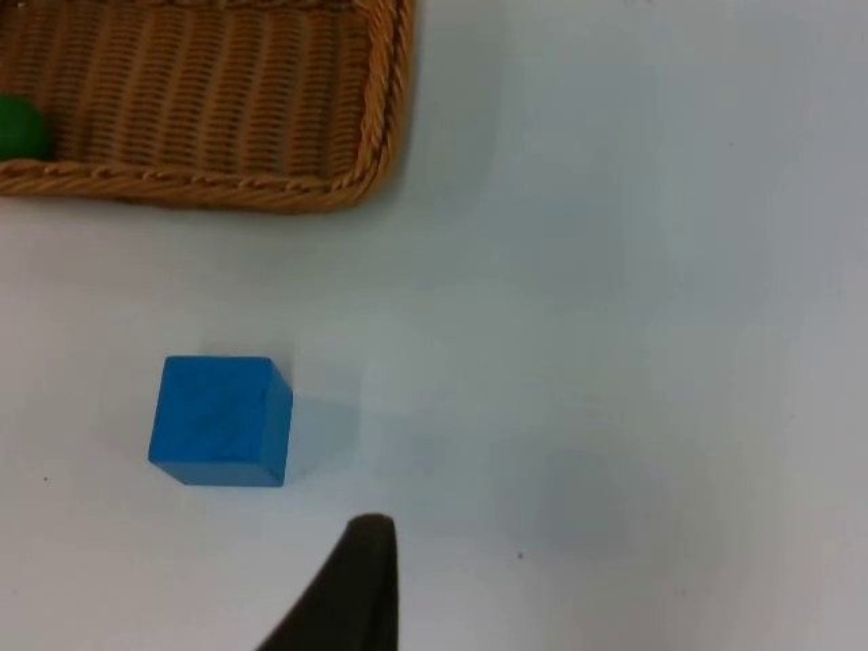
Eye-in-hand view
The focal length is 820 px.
Suppose the green ball gets carried past the blue cube at (224, 407) to its far side. Would it go right or left across the image?
right
A crop window is centered on the blue cube at (224, 407). To re-center it on the green ball, which way should it slide, right or left?
left
